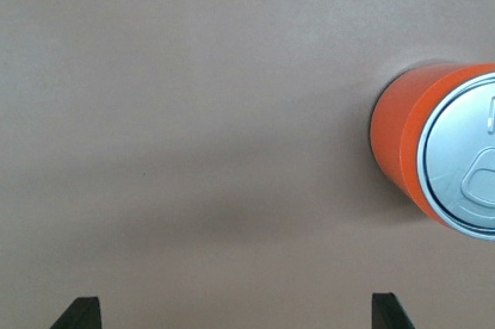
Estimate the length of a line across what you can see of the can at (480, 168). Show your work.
True size ≈ 17.3 cm
Edge pixels: (480, 63), (480, 237)
Size in pixels = 237 − 63 = 174 px
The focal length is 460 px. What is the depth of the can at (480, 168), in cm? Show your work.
Distance from the camera = focal length × true size / size in pixels = 460 × 17.3 / 174 = 45.7 cm
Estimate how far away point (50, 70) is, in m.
0.660
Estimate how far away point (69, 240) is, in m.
0.694
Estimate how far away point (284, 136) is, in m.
0.657
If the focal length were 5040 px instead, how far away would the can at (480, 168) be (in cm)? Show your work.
Distance from the camera = focal length × true size / size in pixels = 5040 × 17.3 / 174 = 501.1 cm
